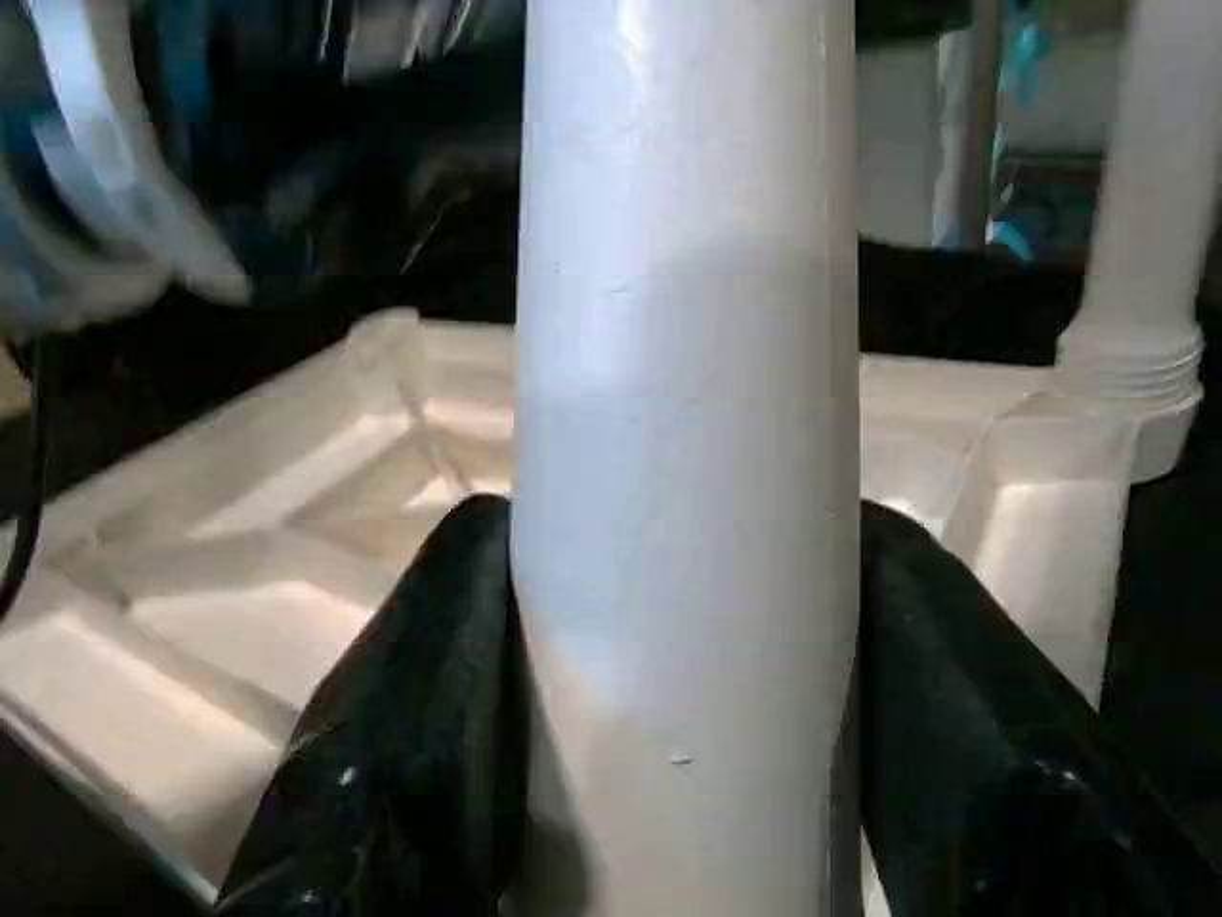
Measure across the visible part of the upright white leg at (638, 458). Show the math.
Real span ≈ 3.8 cm
Opposite edges: (516, 458), (858, 458)
Span in pixels = 858 − 516 = 342 px
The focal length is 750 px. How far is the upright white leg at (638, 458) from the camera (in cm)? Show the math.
Depth = focal length × real span / span in pixels = 750 × 3.8 / 342 = 8.3 cm
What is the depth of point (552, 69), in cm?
8.7
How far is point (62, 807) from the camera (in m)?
0.25
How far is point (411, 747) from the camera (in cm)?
6.1
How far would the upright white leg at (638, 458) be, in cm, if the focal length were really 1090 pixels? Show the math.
Depth = focal length × real span / span in pixels = 1090 × 3.8 / 342 = 12.1 cm
